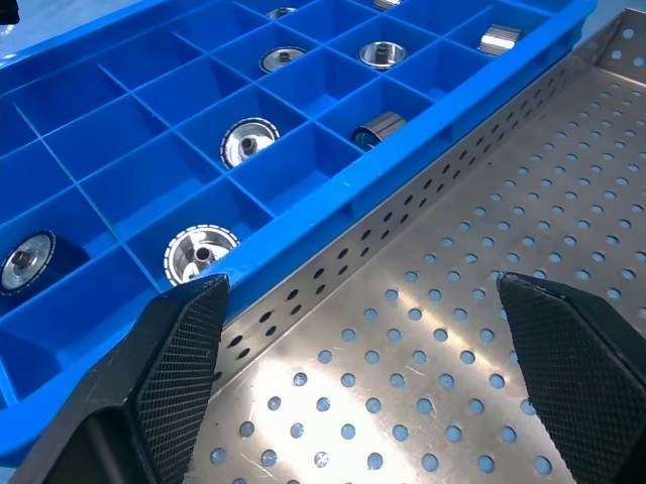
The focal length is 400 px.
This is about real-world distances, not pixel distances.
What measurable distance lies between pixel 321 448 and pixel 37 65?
28.0cm

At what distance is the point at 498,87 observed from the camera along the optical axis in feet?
0.706

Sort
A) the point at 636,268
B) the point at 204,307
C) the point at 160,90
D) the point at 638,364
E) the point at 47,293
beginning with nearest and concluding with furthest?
the point at 638,364 → the point at 204,307 → the point at 47,293 → the point at 636,268 → the point at 160,90

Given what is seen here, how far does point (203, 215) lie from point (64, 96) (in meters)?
0.149

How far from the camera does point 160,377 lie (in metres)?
0.063

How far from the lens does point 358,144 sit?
0.246 metres

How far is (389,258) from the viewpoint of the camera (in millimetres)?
227

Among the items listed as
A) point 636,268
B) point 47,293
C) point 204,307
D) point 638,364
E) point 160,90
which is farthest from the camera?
point 160,90

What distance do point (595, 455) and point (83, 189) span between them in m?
0.232

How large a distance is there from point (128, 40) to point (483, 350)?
30.5 centimetres

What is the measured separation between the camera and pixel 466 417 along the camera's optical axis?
0.176 m

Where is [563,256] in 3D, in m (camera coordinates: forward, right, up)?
(0.223, 0.140, -0.009)

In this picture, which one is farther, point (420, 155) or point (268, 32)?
point (268, 32)

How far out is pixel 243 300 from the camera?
0.522 feet

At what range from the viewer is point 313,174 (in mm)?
252

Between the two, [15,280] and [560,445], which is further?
[15,280]

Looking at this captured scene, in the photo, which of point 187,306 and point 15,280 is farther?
point 15,280

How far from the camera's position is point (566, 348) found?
2.92 inches

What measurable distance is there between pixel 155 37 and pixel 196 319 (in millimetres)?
288

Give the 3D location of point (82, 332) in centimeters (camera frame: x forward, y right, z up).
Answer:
(19.6, -11.6, -4.6)

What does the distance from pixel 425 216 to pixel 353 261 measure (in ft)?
0.202

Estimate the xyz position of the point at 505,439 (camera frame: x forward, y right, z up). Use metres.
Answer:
(0.170, 0.082, -0.086)

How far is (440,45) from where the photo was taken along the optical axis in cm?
27.4
